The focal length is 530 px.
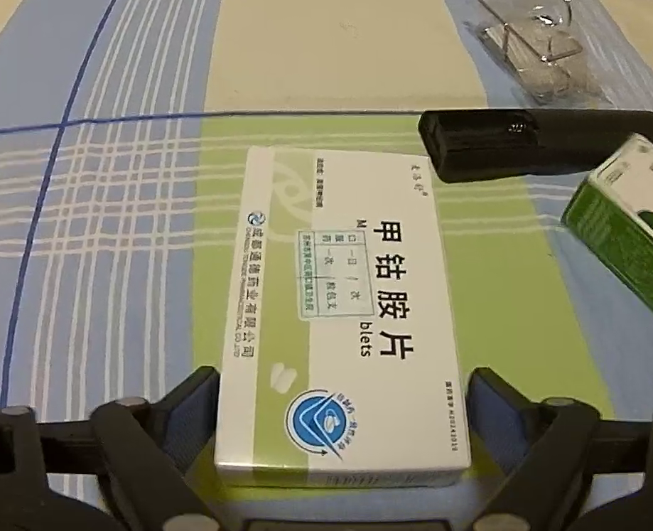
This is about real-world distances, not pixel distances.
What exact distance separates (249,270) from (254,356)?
0.093 feet

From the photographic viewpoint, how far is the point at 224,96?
0.246 meters

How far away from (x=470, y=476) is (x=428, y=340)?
0.051m

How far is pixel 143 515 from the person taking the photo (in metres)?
0.064

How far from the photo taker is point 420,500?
0.154m

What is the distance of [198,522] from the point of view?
0.207 feet

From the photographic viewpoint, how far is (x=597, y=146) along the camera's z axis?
9.30 inches

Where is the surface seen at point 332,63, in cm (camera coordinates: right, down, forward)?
(0.2, -10.6, 26.5)

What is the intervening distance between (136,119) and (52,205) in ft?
0.195

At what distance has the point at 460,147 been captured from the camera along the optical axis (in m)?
0.224

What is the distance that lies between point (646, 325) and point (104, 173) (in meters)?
0.243

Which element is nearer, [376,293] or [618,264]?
[376,293]

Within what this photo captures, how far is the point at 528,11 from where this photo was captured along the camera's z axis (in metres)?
0.264

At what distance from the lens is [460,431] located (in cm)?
13.4

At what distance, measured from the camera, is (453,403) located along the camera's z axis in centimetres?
13.8

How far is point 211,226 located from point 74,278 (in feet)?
0.191

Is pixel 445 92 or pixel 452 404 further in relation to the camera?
pixel 445 92

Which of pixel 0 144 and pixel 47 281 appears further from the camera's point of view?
pixel 0 144

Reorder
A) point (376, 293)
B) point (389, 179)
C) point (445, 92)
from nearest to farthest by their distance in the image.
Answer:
point (376, 293), point (389, 179), point (445, 92)

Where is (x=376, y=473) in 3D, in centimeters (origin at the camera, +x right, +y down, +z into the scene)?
(1.2, 5.4, 12.9)

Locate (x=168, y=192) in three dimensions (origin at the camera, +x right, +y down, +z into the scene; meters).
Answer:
(-0.066, -0.030, 0.213)

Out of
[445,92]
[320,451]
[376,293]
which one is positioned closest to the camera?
[320,451]

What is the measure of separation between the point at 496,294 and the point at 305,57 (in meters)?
0.160
